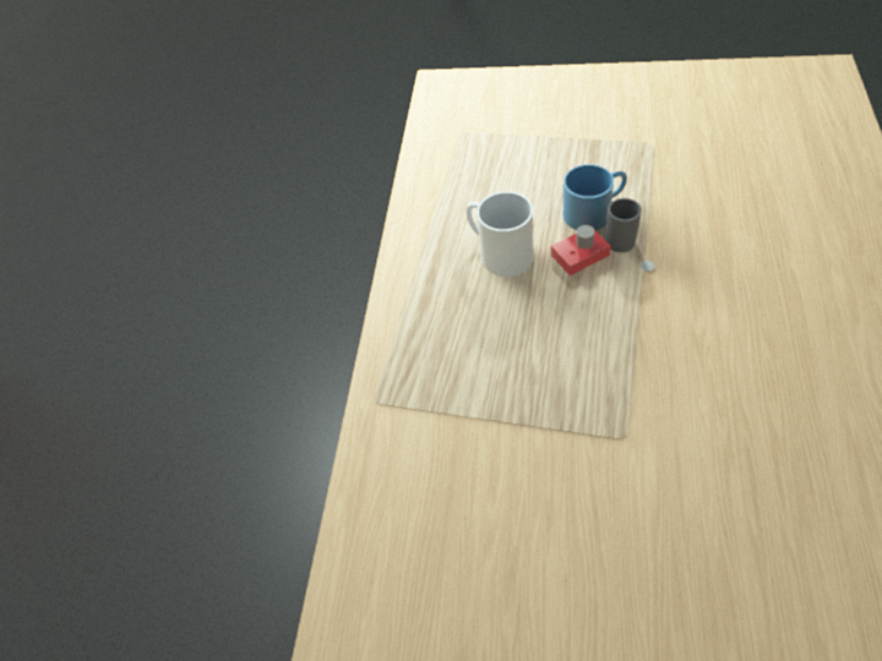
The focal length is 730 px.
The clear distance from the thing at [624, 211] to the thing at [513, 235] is 11.7 centimeters.
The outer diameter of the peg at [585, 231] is 2.7 centimeters.
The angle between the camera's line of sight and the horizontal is 53°.
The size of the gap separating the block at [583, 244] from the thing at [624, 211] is 0.8 centimeters.
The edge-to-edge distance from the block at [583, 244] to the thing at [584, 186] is 0.9 centimeters.
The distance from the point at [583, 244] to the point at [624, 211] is 8.8 centimeters.
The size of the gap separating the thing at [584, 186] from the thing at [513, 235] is 7.7 centimeters.
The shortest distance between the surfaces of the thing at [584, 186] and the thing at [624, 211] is 1.8 centimeters.
